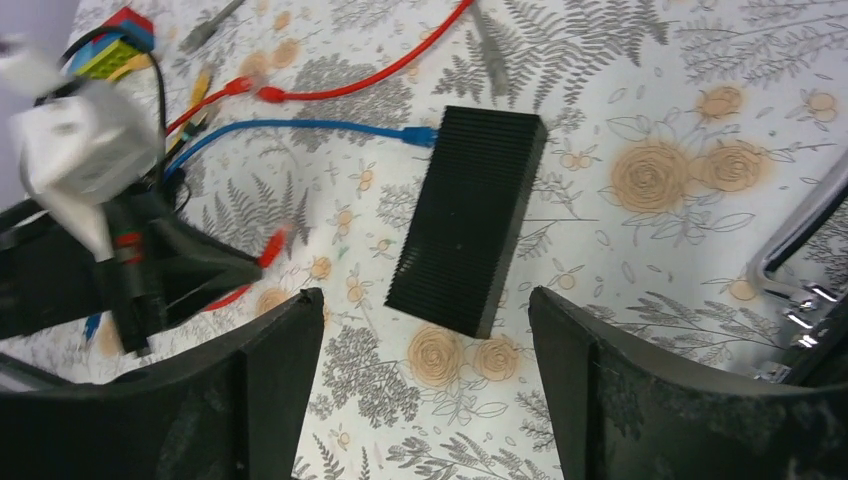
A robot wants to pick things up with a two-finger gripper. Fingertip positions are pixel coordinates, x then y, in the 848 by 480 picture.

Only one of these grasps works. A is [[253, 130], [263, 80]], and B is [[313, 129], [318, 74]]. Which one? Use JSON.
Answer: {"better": "B", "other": "slips"}

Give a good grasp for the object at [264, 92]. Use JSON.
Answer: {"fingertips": [[317, 116], [321, 86]]}

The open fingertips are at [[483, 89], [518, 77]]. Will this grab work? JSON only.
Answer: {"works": true}

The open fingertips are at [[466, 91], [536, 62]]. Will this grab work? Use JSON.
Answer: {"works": true}

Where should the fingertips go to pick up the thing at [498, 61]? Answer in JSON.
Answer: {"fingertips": [[475, 84], [524, 68]]}

